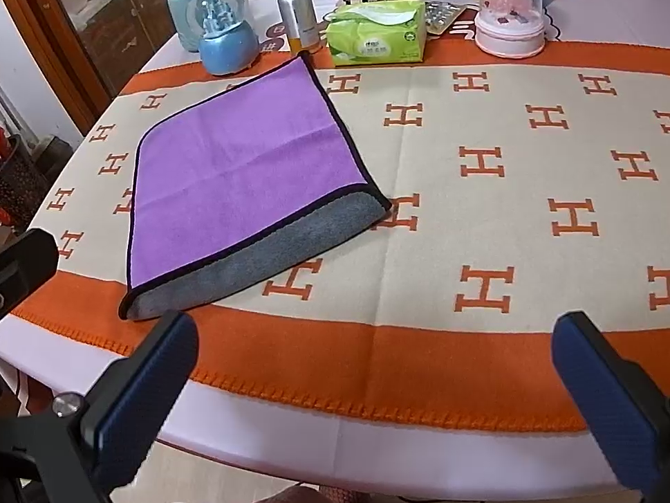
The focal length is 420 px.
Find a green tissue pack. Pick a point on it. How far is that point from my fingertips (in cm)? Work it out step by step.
Where the fingertips would meet: pixel (378, 306), depth ~ 12.9 cm
Green tissue pack: pixel (371, 31), depth ~ 55.9 cm
Ahead = object depth - fingertip depth = 55.9 - 12.9 = 43.0 cm
Right of the fingertips ~ -0.6 cm
Down from the fingertips ~ -25.6 cm
Straight-line distance = sqrt(ahead**2 + right**2 + down**2) = sqrt(43.0**2 + (-0.6)**2 + (-25.6)**2) = 50.0 cm
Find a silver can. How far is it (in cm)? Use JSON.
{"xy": [294, 0], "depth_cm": 59.3}
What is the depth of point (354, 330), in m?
0.340
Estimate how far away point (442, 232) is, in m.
0.392
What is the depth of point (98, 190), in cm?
52.3
